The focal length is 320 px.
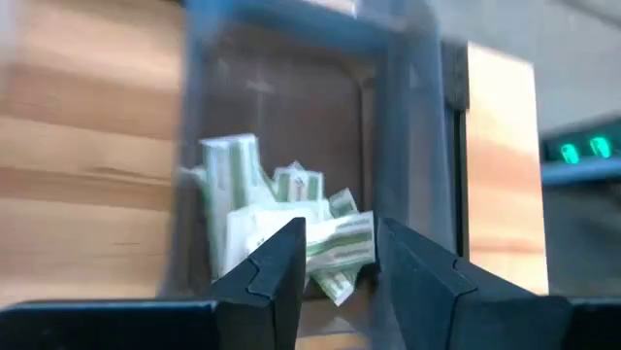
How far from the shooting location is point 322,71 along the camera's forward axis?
237 mm

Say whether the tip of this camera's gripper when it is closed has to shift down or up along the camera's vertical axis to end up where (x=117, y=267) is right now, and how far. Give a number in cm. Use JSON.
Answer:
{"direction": "down", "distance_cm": 3.4}

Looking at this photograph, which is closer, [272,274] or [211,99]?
[272,274]

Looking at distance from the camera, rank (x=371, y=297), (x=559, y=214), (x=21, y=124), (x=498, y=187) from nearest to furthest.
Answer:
(x=21, y=124) → (x=371, y=297) → (x=498, y=187) → (x=559, y=214)

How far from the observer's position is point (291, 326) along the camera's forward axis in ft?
0.257

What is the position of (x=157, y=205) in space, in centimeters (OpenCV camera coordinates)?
(-9.6, 1.8, 18.9)

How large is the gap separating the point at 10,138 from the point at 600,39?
264.7cm

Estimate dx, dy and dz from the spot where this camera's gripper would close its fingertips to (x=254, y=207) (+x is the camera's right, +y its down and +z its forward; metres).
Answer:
(-0.048, 0.001, 0.082)

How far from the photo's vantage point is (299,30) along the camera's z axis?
222mm

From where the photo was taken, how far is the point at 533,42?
1654mm

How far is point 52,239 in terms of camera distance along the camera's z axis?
169mm

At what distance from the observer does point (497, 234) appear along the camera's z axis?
10.83 inches

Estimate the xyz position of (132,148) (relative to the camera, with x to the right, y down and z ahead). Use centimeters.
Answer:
(-11.2, -1.7, 18.9)

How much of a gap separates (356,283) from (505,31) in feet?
6.034

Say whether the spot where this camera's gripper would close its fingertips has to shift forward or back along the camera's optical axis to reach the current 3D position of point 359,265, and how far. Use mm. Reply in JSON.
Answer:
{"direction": "forward", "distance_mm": 96}

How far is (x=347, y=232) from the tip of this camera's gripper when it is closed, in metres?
0.094

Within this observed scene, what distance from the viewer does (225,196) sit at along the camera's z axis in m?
0.192

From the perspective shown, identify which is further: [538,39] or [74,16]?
[538,39]

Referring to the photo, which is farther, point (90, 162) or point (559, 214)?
point (559, 214)

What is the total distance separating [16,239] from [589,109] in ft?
7.641

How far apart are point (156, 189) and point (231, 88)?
81 mm

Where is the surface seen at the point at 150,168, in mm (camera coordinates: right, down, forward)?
(-101, -4, 191)

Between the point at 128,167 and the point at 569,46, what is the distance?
7.582 feet

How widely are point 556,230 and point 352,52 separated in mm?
1362

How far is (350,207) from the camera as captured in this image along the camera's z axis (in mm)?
224

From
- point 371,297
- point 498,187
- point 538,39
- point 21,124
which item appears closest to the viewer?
point 21,124

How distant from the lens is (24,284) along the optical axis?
0.162 m
